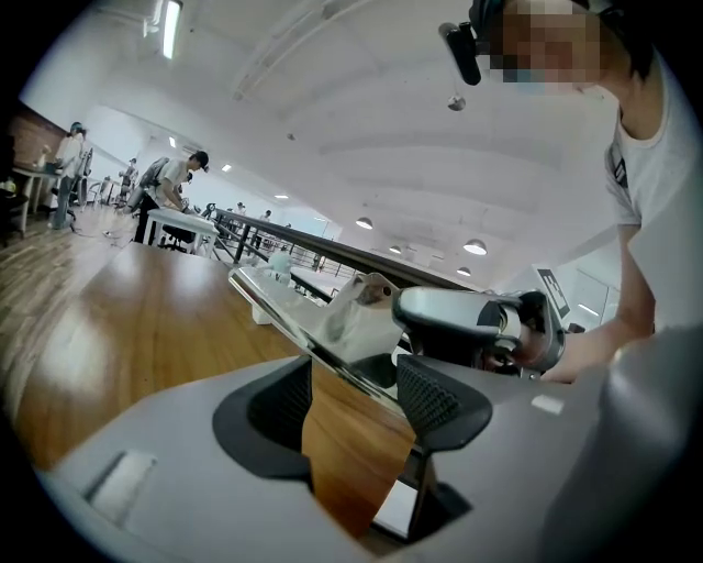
**Question:** From the camera, how far is point (388, 127)? Report lengths in m. Roughly is fine.
**Answer:** about 2.4 meters

**Question:** How much distance lies between point (493, 230) and point (350, 254), point to point? Report lengths in m. Roughly is fine.
**Answer:** about 5.0 meters

**Question:** What distance is point (253, 340) from the camera at? Report lengths in m. Roughly is fine.
**Answer:** about 0.3 meters

